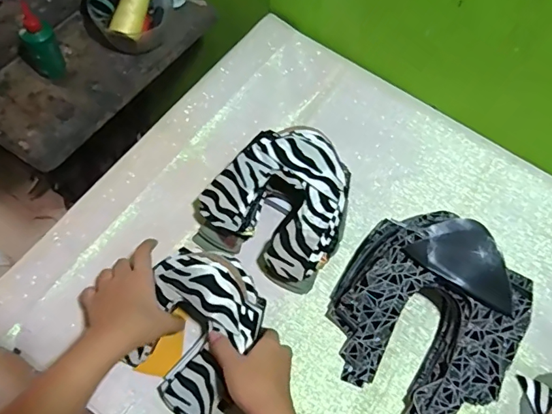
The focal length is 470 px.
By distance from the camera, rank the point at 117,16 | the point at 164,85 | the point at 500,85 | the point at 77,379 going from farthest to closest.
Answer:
1. the point at 164,85
2. the point at 117,16
3. the point at 500,85
4. the point at 77,379

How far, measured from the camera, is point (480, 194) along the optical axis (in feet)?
2.158

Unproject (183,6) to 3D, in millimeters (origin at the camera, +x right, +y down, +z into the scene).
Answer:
(-147, -320, 758)

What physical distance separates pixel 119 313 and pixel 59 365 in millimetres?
72

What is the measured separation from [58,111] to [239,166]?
0.304 m

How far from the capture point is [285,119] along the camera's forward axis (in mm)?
697

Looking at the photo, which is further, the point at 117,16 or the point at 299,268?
the point at 117,16

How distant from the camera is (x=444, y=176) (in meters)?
0.668

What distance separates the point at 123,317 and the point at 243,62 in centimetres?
43.3

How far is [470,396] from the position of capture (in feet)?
1.681

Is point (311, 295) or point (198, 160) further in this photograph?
point (198, 160)

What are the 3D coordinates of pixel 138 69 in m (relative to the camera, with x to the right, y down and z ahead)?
(-0.209, -0.210, 0.721)

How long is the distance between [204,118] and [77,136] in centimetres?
18.4

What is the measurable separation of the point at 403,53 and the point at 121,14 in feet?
1.339

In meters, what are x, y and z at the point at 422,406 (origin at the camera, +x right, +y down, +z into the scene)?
(0.161, 0.219, 0.518)

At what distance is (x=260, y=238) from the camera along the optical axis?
61.0 cm

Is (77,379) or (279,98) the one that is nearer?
(77,379)

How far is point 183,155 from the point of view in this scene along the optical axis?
2.145ft

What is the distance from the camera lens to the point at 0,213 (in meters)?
1.386

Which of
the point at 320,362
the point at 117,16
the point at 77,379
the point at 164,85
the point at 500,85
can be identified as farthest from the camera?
the point at 164,85

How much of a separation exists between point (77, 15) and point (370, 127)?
49.9 centimetres

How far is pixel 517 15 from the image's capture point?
21.27 inches

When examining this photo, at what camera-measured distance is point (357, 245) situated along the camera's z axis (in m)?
0.622
